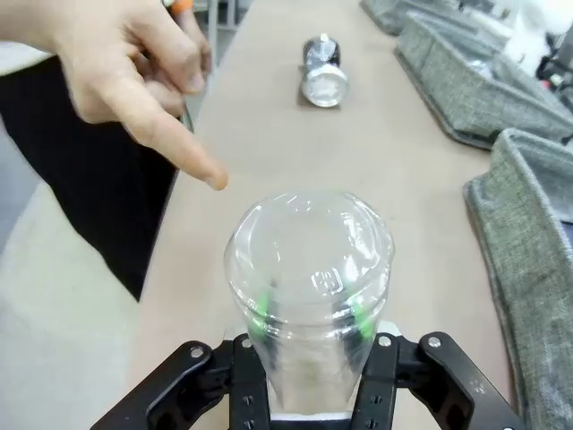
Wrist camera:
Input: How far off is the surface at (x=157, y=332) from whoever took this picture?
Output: Somewhere near 18.5 cm.
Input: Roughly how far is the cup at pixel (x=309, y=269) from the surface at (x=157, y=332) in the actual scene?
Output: It's about 13.8 cm.
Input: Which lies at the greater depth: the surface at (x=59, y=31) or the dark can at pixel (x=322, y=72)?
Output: Farther: the dark can at pixel (x=322, y=72)
